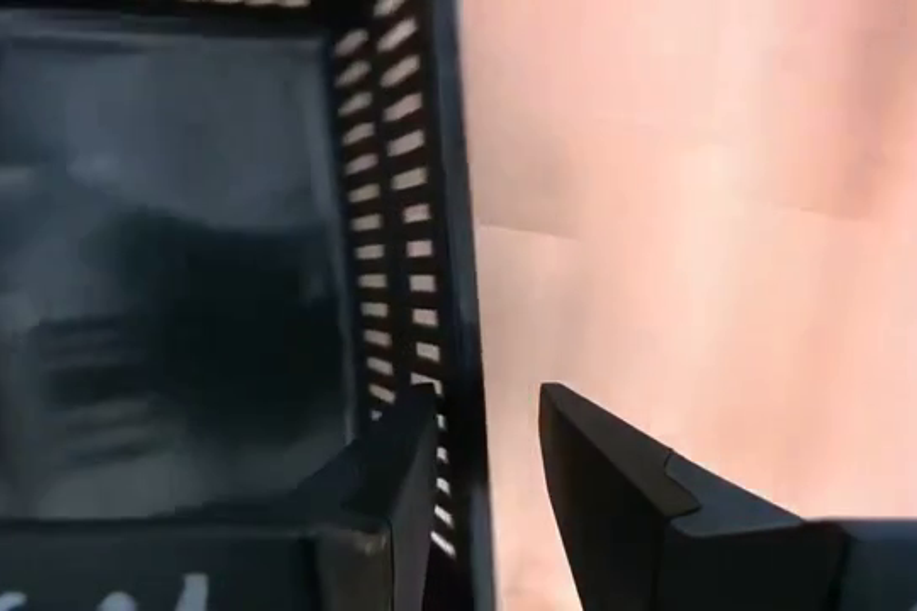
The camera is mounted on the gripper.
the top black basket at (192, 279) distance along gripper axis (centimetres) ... 3.3
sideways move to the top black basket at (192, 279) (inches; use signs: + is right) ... -2.8
